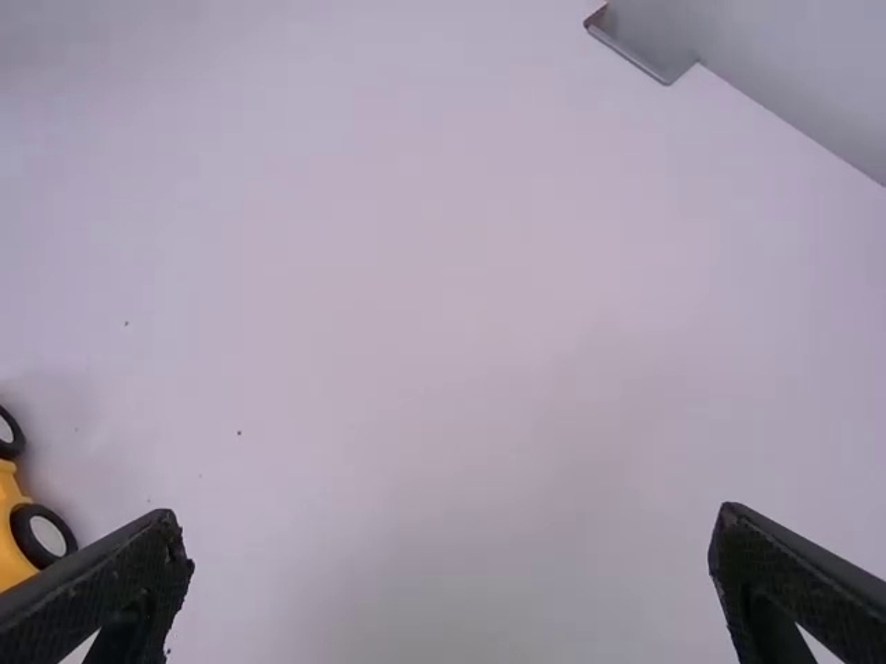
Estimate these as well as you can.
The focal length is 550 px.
To point directly at the yellow car, which way does the arm need to shift in the wrist camera view, upward or downward?
down
Ignoring left-right and up-down, how far ahead of the fingers along the tool axis is the yellow car? [centimetres] Leave out the unit.
6.1
